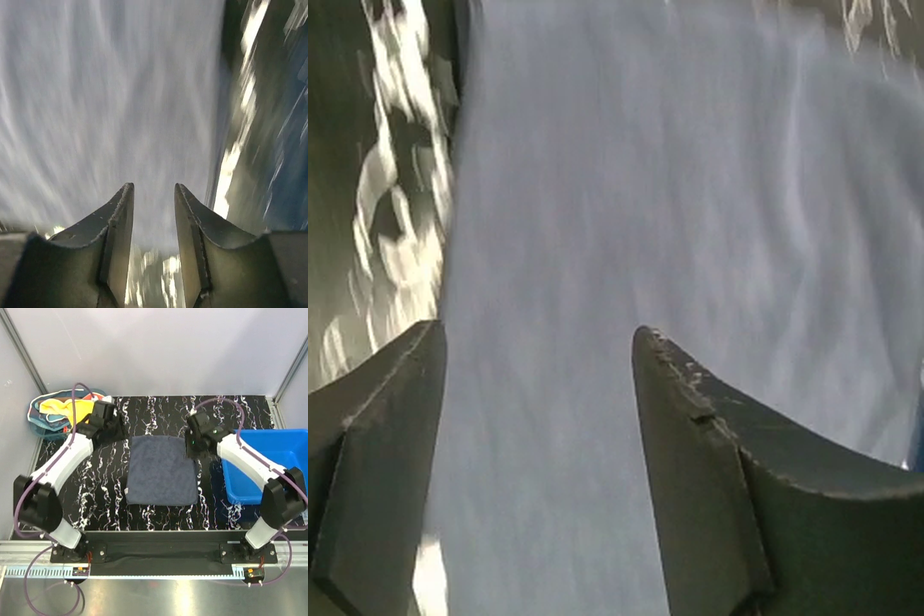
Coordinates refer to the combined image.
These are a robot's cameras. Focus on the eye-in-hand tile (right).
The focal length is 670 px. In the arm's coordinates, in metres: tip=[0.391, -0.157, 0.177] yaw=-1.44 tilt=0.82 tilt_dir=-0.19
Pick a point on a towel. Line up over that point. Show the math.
Towel: pixel (682, 219)
Where the gripper would land: (424, 264)
Offset right in the image ≈ 0.131 m
Offset up in the image ≈ 0.020 m
Image right, in the arm's axes = (cos(yaw), sin(yaw)) = (cos(-1.44), sin(-1.44)) = (0.130, -0.991)
Image up, in the arm's axes = (-sin(yaw), cos(yaw)) = (0.991, 0.130)
Move = offset right × image right + offset up × image up = 0.131 × (0.130, -0.991) + 0.020 × (0.991, 0.130) = (0.037, -0.127) m
New position = tip + move = (0.391, -0.157) + (0.037, -0.127) = (0.428, -0.284) m
Length of the move = √(0.037² + (-0.127)²) = 0.132 m
Already lined up (within 0.02 m)? 0.132 ≥ 0.02, so no
